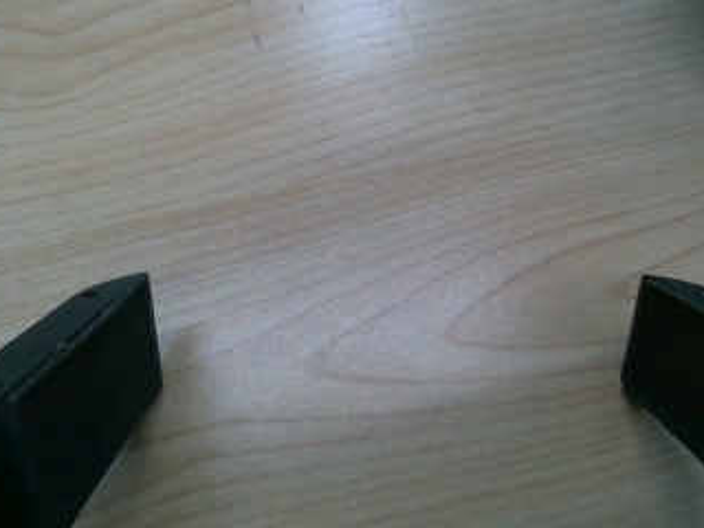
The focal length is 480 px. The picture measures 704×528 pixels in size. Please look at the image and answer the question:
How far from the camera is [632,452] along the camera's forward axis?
0.092 meters

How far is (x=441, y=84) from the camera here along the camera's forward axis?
0.133m

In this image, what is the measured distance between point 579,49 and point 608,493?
4.69 inches

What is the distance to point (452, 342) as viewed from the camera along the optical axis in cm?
10.1

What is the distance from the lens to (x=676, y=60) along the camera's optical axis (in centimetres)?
13.8

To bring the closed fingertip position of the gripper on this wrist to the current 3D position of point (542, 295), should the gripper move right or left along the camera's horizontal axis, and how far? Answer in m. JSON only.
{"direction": "right", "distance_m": 0.034}

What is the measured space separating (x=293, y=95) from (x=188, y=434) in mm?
90

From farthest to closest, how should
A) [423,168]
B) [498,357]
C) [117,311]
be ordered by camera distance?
1. [423,168]
2. [498,357]
3. [117,311]

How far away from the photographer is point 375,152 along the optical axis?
0.122m

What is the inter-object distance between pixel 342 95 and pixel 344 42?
0.021 metres

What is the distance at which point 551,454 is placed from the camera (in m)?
0.092

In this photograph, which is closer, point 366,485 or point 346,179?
point 366,485

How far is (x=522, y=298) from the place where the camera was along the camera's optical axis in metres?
0.106

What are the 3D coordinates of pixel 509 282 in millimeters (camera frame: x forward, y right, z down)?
(107, 35, 4)

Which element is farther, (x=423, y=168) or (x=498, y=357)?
(x=423, y=168)

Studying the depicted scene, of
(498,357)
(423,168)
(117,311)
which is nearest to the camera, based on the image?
(117,311)

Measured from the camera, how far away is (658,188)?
0.389ft

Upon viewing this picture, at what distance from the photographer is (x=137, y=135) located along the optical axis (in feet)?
0.408

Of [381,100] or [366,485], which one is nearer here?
[366,485]

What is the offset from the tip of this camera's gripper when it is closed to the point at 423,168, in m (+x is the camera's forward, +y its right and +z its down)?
(0.007, 0.010, -0.032)

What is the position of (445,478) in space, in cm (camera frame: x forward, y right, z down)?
(9.0, 1.8, 4.0)

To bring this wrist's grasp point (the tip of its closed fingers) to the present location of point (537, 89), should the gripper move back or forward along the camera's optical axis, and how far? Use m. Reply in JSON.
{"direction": "forward", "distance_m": 0.019}

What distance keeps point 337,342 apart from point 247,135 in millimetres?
61

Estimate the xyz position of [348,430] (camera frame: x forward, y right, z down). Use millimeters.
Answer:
(93, -1, 33)

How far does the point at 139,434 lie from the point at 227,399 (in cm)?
1.8

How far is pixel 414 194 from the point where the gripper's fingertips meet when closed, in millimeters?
26

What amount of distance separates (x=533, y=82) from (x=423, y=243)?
62 mm
